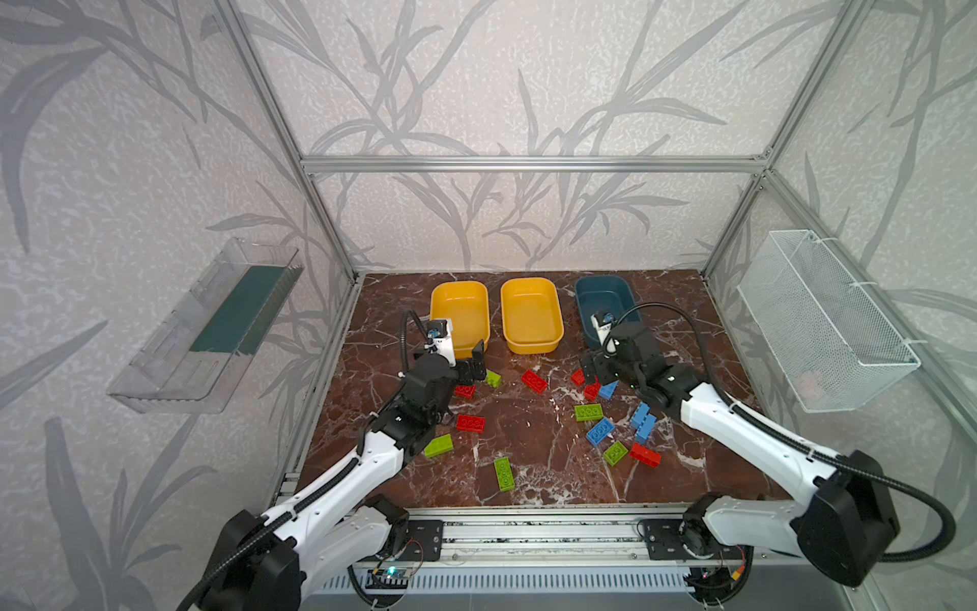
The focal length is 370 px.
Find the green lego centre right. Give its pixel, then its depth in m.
(583, 413), 0.909 m
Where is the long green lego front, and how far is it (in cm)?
(505, 473), 81.8 cm
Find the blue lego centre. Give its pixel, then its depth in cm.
(600, 431), 88.3 cm
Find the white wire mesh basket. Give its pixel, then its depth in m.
(838, 346), 0.635 m
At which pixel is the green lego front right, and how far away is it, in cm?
(617, 452), 85.1 cm
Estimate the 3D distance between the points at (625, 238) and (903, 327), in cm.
67.7
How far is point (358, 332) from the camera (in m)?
1.089
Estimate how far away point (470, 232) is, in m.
1.154
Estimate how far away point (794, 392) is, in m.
0.748
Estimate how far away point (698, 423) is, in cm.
54.6
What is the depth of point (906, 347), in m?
0.612
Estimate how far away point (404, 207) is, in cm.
108.3
